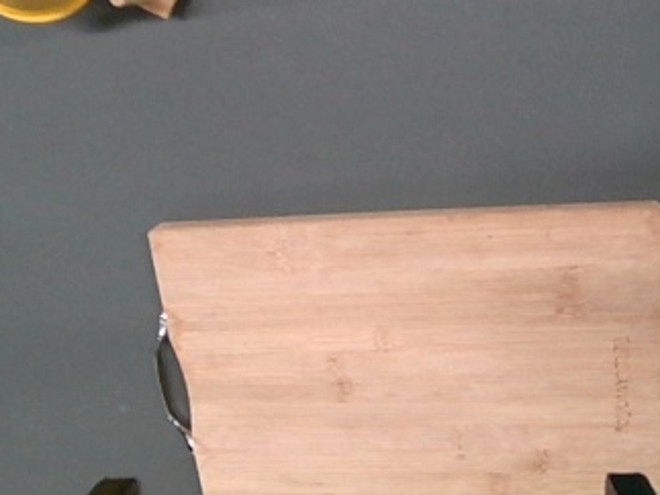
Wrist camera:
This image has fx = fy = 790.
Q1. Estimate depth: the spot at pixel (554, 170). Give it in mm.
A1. 471 mm

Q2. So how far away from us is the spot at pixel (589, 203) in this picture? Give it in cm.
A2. 47.1 cm

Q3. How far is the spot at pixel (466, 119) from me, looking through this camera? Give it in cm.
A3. 47.5 cm

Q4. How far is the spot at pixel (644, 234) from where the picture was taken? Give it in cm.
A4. 45.6 cm

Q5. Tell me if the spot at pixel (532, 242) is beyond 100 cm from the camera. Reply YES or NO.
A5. NO

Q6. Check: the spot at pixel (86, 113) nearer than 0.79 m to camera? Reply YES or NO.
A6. YES

